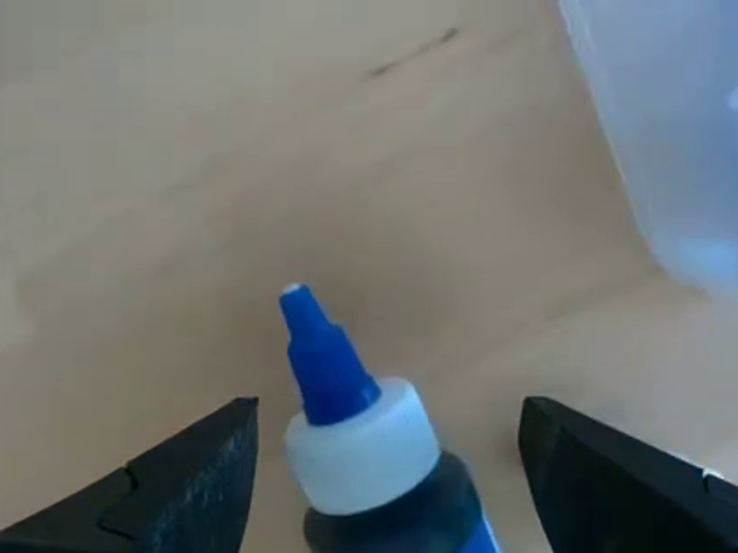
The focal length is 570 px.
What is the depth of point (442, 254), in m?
0.13
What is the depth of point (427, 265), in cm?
12.7
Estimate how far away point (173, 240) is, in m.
0.12
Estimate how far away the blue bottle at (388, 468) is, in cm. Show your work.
Actual span ≈ 2.7 cm
Edges: (309, 501), (439, 447)
Apparent span = √((439 − 309)² + (501 − 447)²) = 141 px
Distance = focal length × actual span / apparent span = 570 × 2.7 / 141 = 10.9 cm
